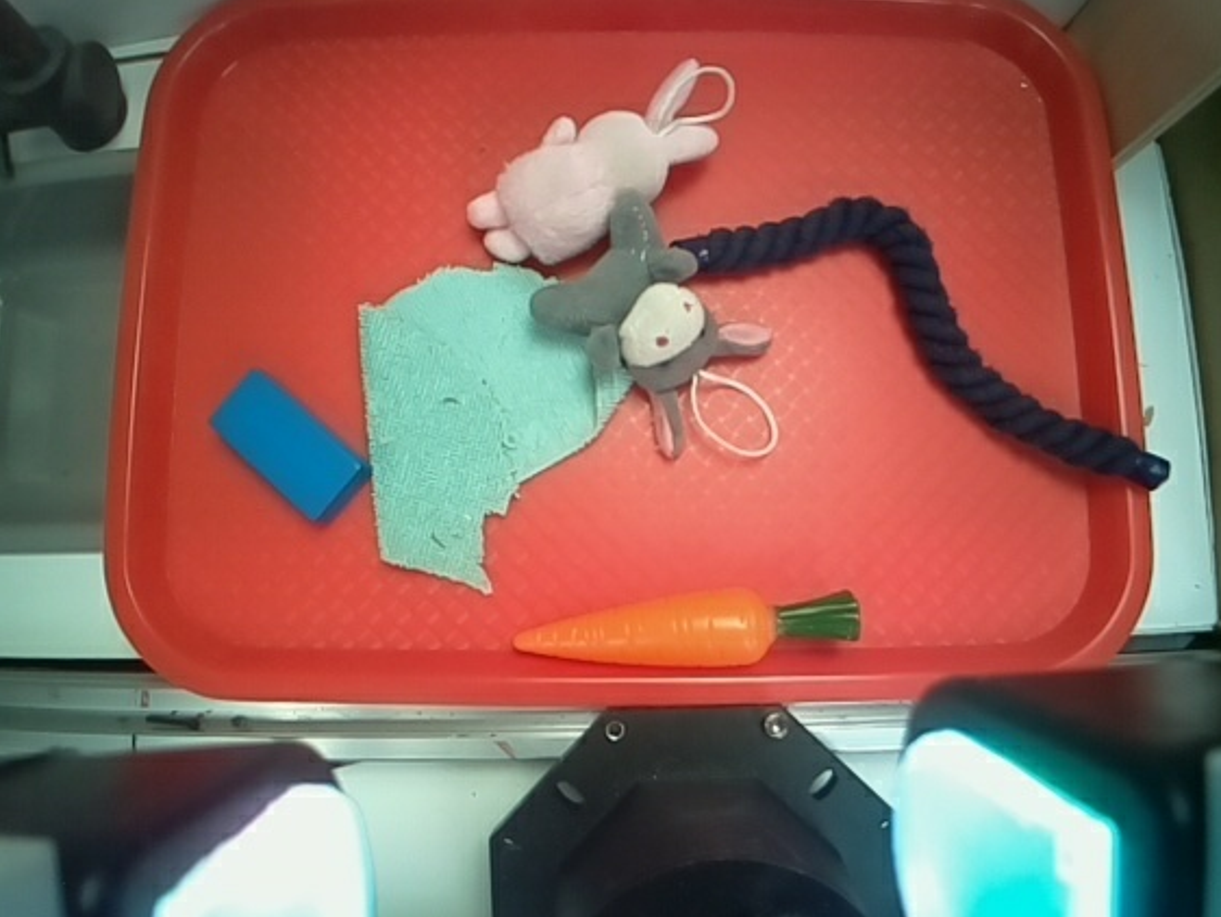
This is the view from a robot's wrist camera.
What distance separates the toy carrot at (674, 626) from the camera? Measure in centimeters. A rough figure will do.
26 centimeters
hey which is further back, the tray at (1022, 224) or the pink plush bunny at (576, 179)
The tray
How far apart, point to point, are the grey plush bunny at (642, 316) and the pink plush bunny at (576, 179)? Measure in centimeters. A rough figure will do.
5 centimeters
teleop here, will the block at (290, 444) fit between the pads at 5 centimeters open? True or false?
True
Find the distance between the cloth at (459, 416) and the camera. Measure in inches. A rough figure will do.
11 inches
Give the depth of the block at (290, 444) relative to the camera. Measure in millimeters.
266 millimeters
